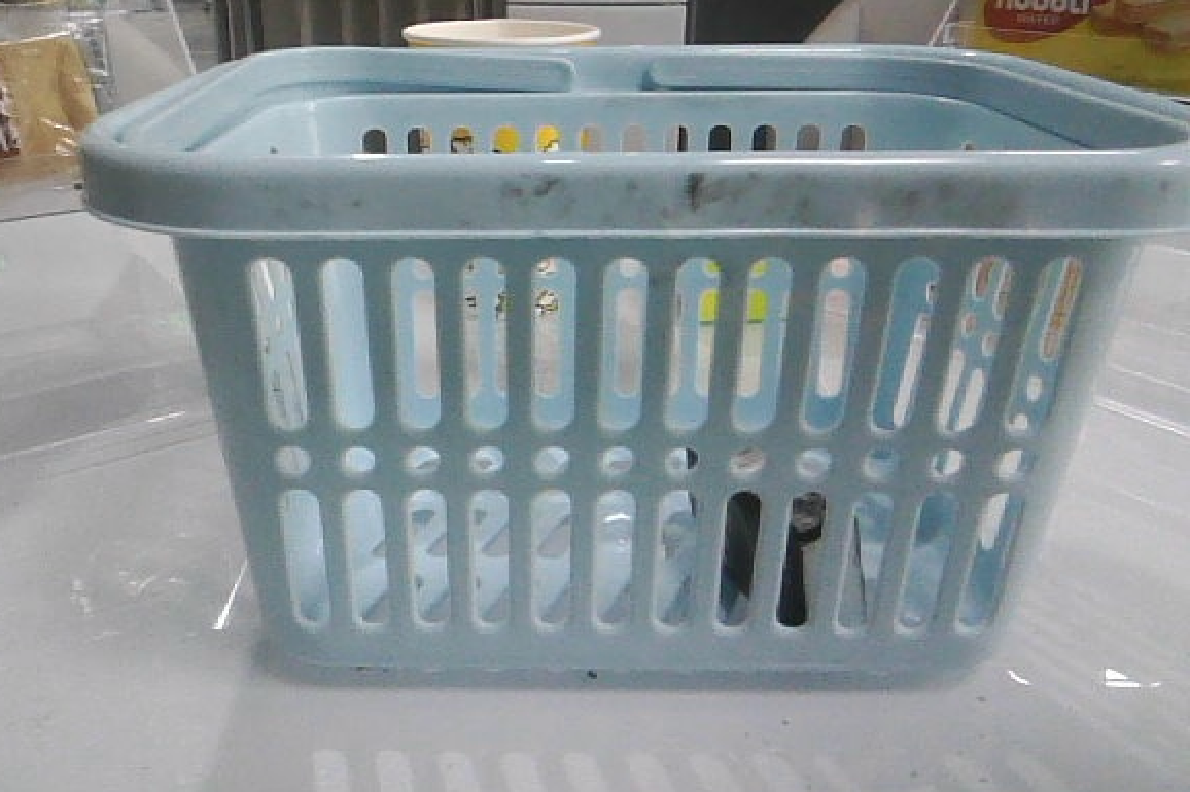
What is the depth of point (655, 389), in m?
0.284
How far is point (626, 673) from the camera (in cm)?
34.8
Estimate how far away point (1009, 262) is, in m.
0.267
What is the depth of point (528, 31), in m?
0.676
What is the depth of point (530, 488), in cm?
30.1
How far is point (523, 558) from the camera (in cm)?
31.3
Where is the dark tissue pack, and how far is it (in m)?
(791, 609), 0.326 m
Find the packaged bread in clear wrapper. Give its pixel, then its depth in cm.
(15, 114), 53.5 cm
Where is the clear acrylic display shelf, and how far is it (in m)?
(25, 317), 0.665 m
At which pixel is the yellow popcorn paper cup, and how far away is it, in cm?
(499, 33), 68.1 cm
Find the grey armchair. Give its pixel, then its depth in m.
(935, 9), 1.657 m
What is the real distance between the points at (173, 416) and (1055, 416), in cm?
40.9
